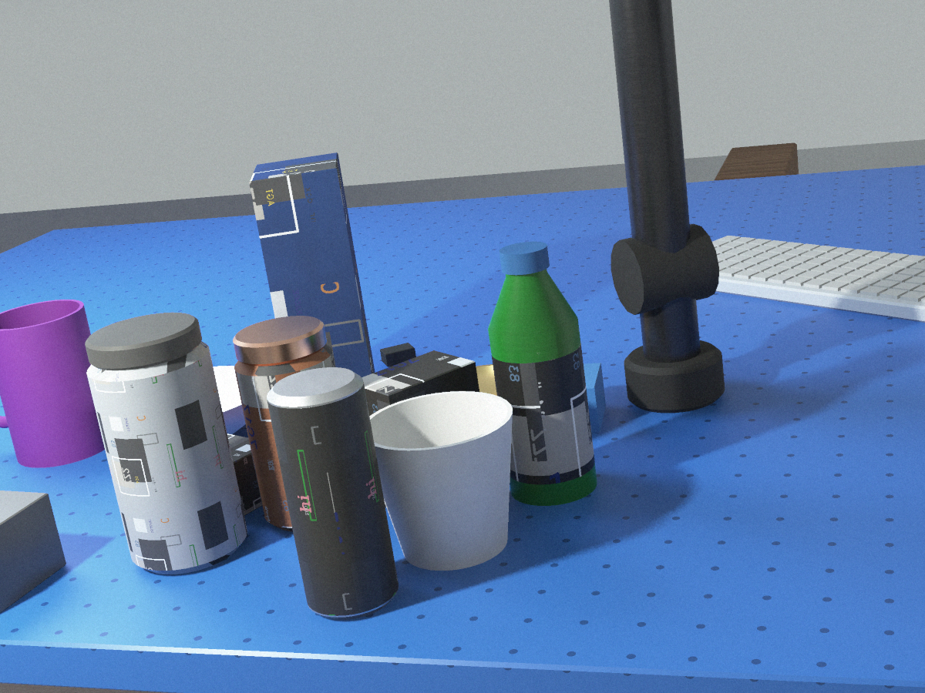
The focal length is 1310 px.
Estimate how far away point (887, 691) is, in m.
0.608
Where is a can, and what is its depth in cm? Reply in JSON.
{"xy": [334, 492], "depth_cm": 70.4}
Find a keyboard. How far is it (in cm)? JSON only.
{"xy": [823, 276], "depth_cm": 116.5}
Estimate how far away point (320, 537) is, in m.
0.713
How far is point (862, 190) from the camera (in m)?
1.523
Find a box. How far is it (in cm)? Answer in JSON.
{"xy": [312, 252], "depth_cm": 100.5}
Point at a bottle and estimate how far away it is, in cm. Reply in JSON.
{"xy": [541, 382], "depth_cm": 81.0}
